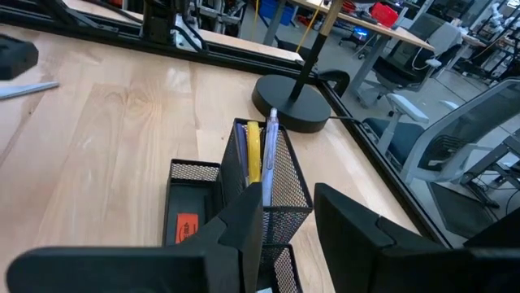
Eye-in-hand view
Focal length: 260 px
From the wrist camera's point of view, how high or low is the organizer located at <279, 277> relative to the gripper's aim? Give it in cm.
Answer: down: 13.4
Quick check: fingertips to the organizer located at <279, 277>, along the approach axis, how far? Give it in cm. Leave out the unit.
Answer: 8.0
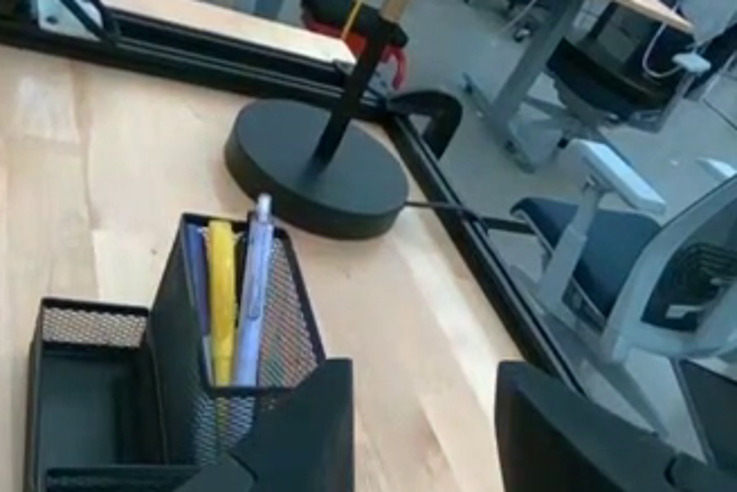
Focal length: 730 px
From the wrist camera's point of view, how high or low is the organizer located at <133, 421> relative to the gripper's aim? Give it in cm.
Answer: down: 13.9
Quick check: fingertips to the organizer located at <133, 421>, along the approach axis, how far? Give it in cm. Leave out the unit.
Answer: 20.5
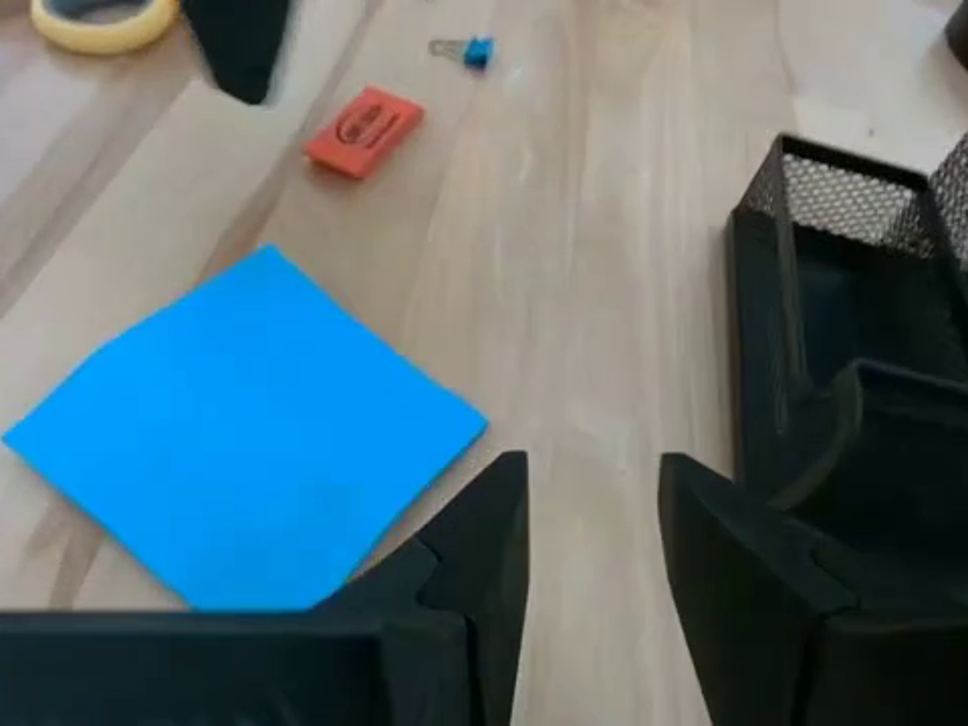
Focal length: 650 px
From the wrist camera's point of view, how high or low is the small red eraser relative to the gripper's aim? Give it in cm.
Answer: up: 4.9
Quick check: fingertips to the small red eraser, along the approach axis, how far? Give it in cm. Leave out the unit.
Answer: 12.8
